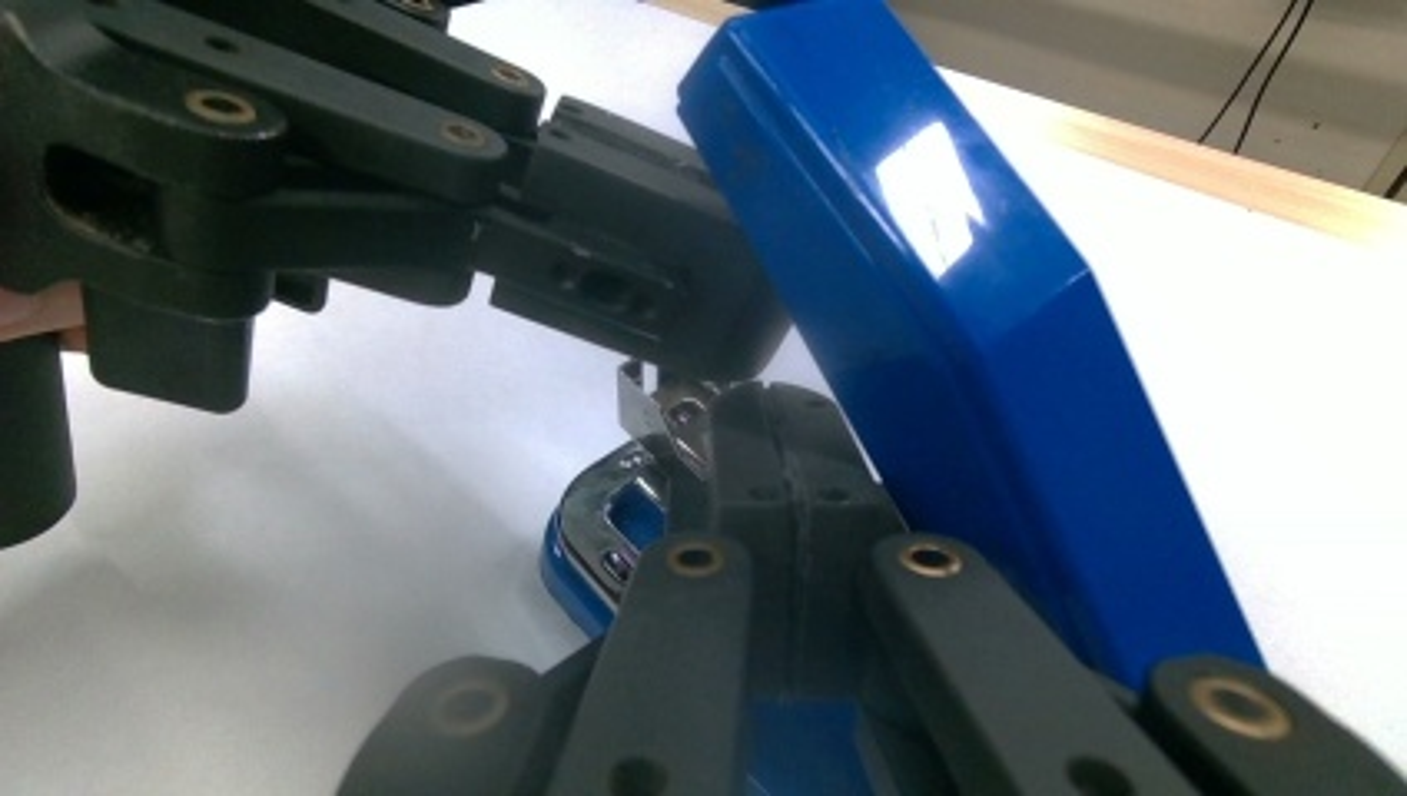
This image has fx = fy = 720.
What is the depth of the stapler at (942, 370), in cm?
6.4
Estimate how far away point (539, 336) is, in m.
0.196
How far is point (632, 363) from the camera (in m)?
0.126
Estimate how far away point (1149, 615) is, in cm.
6.7
